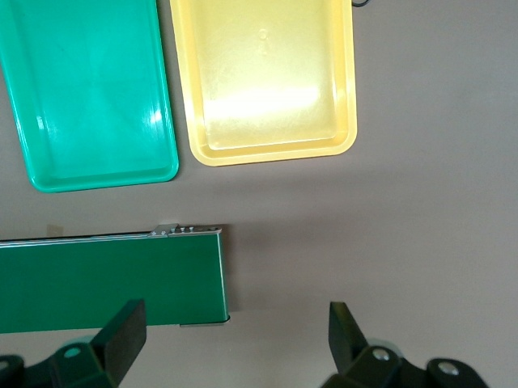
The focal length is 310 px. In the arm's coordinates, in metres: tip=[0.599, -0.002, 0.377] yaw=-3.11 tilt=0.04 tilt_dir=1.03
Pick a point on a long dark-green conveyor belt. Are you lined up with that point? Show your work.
Long dark-green conveyor belt: at (110, 279)
Spot straight below the gripper: (257, 196)
Offset right in the picture ≈ -0.234 m
Offset up in the picture ≈ -0.122 m
Picture right, in the arm's axes = (cos(yaw), sin(yaw)) = (cos(-3.11), sin(-3.11)) = (-1.000, -0.032)
Picture up, in the arm's axes = (-sin(yaw), cos(yaw)) = (0.032, -1.000)
Move = offset right × picture right + offset up × picture up = -0.234 × (-1.000, -0.032) + (-0.122) × (0.032, -1.000) = (0.230, 0.129) m
Target = tip + move = (0.599, -0.002) + (0.230, 0.129) = (0.829, 0.127) m
Length of the move = √(0.230² + 0.129²) = 0.264 m
Lined up (within 0.02 m)? 0.264 ≥ 0.02, so no
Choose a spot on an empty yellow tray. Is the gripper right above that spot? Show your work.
Empty yellow tray: at (263, 77)
Spot straight below the gripper: (257, 196)
Offset right in the picture ≈ 0.012 m
Offset up in the picture ≈ 0.196 m
Picture right, in the arm's axes = (cos(yaw), sin(yaw)) = (cos(-3.11), sin(-3.11)) = (-1.000, -0.032)
Picture up, in the arm's axes = (-sin(yaw), cos(yaw)) = (0.032, -1.000)
Move = offset right × picture right + offset up × picture up = 0.012 × (-1.000, -0.032) + 0.196 × (0.032, -1.000) = (-0.006, -0.196) m
Target = tip + move = (0.599, -0.002) + (-0.006, -0.196) = (0.593, -0.198) m
Length of the move = √((-0.006)² + (-0.196)²) = 0.196 m
Lined up (within 0.02 m)? 0.196 ≥ 0.02, so no
